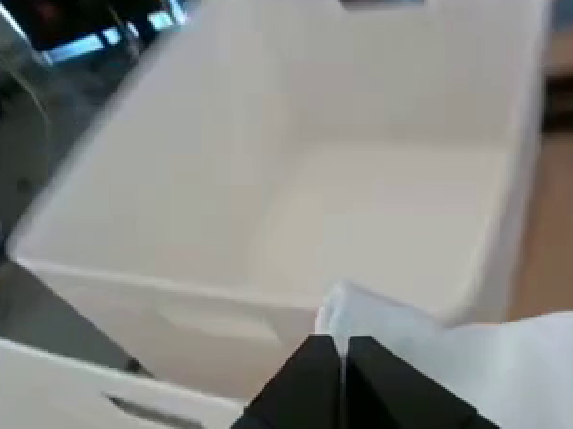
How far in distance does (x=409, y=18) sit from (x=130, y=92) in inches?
9.96

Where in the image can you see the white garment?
(386, 323)

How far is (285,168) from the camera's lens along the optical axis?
0.672 m

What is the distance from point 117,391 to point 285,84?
41.1 cm

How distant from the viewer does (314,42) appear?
611mm

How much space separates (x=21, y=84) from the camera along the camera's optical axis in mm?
3963

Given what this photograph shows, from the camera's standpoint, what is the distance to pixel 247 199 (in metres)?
0.611

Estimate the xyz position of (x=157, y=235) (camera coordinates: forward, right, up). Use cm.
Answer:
(49.9, -10.5, -1.7)

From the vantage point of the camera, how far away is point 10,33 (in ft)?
12.564

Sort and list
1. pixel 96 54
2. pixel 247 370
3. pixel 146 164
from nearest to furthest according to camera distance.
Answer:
pixel 247 370 < pixel 146 164 < pixel 96 54

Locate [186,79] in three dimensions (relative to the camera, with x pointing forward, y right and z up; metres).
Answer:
(0.538, -0.087, 0.116)

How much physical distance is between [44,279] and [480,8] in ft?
1.327

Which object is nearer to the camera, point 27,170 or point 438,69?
point 438,69

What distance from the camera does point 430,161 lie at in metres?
0.626

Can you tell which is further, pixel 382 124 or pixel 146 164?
pixel 382 124

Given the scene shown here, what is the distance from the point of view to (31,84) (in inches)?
156.87

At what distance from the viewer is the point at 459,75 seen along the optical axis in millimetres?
573

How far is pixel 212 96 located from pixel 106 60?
3.821 m
